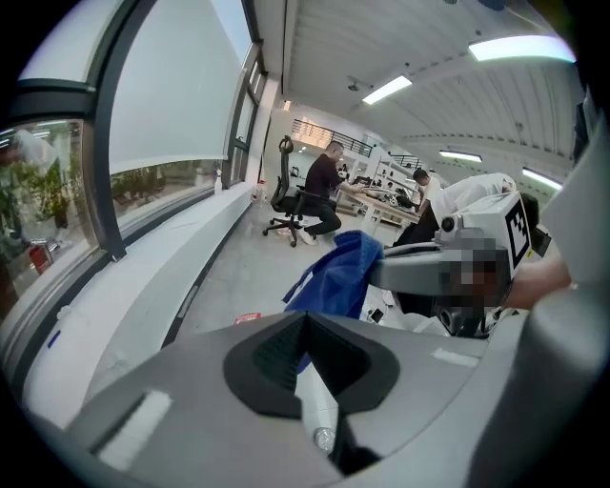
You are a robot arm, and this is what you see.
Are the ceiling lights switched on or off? Switched on
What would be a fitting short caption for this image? Fisheye view of a bright workshop
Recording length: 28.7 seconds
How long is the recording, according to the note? 28.7 seconds
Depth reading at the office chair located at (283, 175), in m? Approximately 1.48 m.
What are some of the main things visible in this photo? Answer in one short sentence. There are large windows, ceiling lights, a blue cloth, a gripper, an office chair, and people at work tables.
